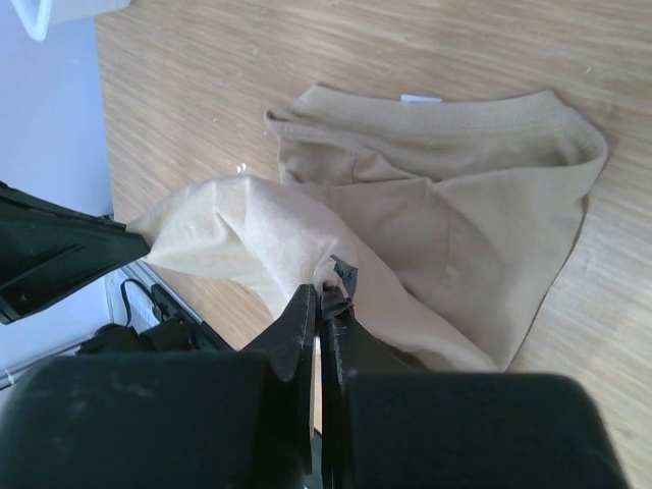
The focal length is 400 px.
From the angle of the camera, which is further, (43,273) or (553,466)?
(43,273)

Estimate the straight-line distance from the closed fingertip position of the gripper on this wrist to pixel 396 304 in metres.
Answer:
0.095

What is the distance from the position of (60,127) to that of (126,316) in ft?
1.217

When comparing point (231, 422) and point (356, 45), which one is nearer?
point (231, 422)

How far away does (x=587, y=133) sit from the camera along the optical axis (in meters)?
0.213

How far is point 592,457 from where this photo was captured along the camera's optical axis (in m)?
0.029

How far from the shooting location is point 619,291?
0.738 feet

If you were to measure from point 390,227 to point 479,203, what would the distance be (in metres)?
0.071

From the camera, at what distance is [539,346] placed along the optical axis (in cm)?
26.6

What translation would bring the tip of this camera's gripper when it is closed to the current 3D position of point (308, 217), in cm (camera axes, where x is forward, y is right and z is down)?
(3.7, -0.6, -3.0)

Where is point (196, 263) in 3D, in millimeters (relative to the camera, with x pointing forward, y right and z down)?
(247, -81, 12)

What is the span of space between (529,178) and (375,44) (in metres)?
0.140

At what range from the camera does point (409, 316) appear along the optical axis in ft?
0.779

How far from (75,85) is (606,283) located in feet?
2.374

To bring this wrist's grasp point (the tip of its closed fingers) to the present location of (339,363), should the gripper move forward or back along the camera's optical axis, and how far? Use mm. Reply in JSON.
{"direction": "back", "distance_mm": 72}

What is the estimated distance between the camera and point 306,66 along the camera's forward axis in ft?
1.063

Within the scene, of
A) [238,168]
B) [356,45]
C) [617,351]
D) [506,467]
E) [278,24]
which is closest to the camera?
[506,467]

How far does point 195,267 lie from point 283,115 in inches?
6.52

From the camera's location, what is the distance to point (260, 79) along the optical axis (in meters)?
0.363

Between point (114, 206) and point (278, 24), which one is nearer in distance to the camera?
point (278, 24)

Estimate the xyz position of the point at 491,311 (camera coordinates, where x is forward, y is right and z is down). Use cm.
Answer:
(27.7, 11.4, 4.7)

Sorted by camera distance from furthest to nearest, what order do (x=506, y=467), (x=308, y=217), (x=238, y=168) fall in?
1. (x=238, y=168)
2. (x=308, y=217)
3. (x=506, y=467)

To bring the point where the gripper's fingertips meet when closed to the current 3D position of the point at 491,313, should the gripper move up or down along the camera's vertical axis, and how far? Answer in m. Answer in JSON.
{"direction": "down", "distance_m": 0.030}

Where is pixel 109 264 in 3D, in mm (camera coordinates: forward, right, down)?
(252, -139, 13)

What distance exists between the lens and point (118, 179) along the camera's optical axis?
641mm

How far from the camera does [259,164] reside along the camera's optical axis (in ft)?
1.308

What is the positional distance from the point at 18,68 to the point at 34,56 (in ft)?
0.088
